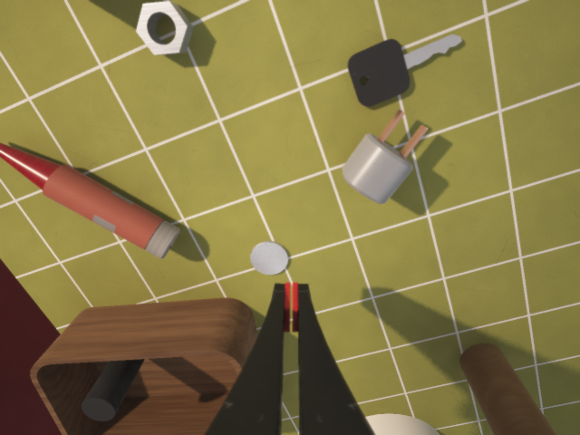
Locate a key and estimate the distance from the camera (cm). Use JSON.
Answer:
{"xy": [390, 68], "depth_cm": 16.0}

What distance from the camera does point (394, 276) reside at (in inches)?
8.20

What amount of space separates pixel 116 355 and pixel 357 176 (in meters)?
0.15

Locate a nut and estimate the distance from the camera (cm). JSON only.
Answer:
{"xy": [150, 31], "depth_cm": 15.5}

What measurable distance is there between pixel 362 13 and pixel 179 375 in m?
0.24

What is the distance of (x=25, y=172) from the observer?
0.18 meters

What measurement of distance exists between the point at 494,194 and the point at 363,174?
0.08 meters

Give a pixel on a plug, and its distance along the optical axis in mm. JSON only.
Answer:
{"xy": [380, 163], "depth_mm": 153}

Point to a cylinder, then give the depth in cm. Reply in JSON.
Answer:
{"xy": [111, 389], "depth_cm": 19.1}

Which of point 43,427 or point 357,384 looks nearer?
point 357,384

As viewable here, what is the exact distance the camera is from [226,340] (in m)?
0.19

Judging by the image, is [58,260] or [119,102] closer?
[119,102]

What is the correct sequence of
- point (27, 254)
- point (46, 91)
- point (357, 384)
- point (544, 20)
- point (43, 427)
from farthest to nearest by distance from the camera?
1. point (43, 427)
2. point (357, 384)
3. point (27, 254)
4. point (46, 91)
5. point (544, 20)

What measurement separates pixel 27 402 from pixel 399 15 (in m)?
0.71

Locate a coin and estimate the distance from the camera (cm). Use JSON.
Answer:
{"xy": [269, 257], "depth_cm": 20.5}

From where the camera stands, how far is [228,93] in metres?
0.17

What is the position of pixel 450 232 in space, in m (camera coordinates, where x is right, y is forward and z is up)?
(0.087, 0.195, -0.008)

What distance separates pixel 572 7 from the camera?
0.494ft

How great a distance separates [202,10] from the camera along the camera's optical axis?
15.7 cm

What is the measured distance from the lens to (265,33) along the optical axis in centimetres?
16.0

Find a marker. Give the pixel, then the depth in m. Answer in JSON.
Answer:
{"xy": [94, 201], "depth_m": 0.178}

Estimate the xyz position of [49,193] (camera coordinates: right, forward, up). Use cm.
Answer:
(-11.8, 17.6, 1.2)

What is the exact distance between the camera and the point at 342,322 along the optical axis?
8.80 inches
